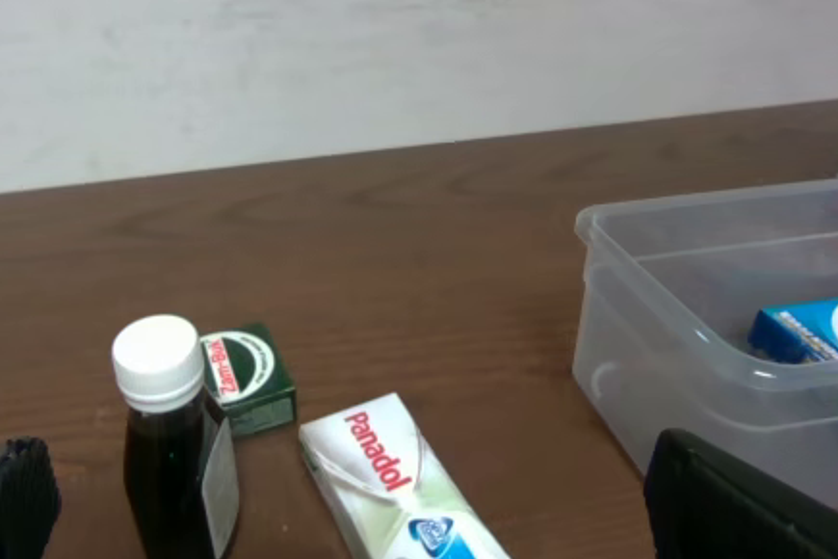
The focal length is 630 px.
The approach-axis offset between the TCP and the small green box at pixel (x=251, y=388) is 17.9 cm.
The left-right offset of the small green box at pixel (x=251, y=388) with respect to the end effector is 4.2 cm to the left.
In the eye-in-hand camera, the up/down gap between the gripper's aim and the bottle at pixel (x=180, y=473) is 9.6 cm down.
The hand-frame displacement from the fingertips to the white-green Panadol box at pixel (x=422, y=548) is 3.2 cm to the right, 13.0 cm down and 8.7 cm forward.
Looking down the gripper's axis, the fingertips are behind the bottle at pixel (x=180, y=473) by 9.1 cm.
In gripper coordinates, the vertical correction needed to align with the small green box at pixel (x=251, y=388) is 13.0 cm down.
